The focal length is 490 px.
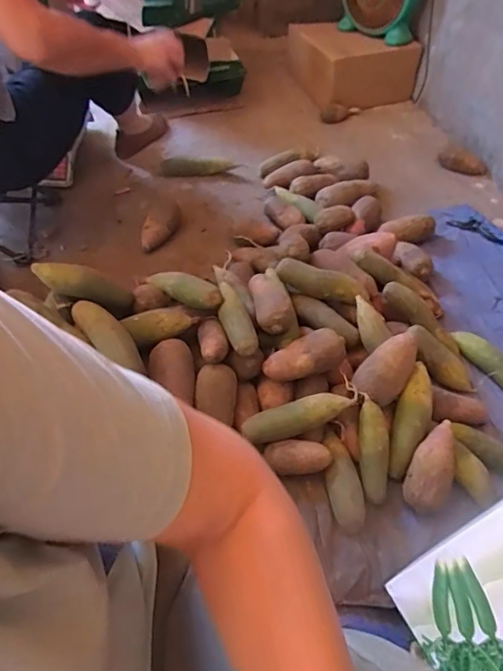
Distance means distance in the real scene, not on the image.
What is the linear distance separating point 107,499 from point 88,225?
1135mm

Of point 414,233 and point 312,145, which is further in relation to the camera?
point 312,145

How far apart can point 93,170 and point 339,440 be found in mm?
944

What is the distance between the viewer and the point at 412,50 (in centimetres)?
153.1

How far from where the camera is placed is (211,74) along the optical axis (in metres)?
1.487

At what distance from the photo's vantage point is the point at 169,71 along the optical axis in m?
0.984

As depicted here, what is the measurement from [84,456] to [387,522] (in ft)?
2.492

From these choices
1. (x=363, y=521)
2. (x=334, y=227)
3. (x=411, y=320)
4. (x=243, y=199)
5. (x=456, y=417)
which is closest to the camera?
(x=363, y=521)

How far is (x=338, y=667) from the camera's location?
247 millimetres

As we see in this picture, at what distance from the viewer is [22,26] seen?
74.7 cm

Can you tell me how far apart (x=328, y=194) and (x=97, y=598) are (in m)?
1.195

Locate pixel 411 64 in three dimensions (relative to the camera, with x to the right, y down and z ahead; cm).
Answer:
(50.9, -86.1, 156.8)

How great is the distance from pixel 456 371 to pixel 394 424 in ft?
0.630

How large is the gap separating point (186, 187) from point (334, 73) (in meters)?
0.608

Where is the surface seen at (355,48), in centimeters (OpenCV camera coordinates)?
(32.3, -89.4, 153.6)

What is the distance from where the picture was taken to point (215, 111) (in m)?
1.570

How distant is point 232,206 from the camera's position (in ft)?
4.333

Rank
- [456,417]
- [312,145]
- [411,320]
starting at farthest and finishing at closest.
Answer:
[312,145] → [411,320] → [456,417]

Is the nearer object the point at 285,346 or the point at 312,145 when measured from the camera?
the point at 285,346

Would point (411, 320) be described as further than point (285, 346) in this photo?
Yes

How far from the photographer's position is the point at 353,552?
798 millimetres

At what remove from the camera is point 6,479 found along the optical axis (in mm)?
190

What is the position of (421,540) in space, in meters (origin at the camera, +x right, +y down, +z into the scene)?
(0.289, 0.348, 0.839)
